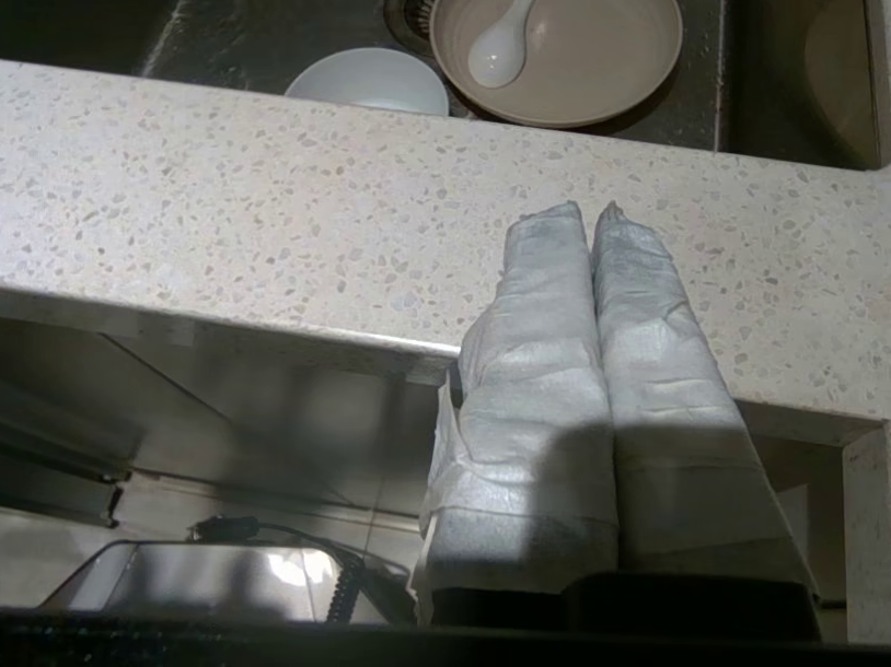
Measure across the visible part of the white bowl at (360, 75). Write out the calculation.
Real size: about 10.8 cm
Edges: (305, 69), (443, 86)
Apparent size = sqrt((443 - 305)^2 + (86 - 69)^2) = 139 px
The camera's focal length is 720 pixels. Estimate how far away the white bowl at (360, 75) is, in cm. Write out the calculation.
Distance = focal length * real size / apparent size = 720 * 10.8 / 139 = 55.9 cm
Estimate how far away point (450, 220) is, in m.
0.278
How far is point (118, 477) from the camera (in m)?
1.057
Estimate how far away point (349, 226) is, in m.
0.277
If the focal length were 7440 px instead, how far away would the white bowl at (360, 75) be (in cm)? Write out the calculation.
Distance = focal length * real size / apparent size = 7440 * 10.8 / 139 = 578.1 cm
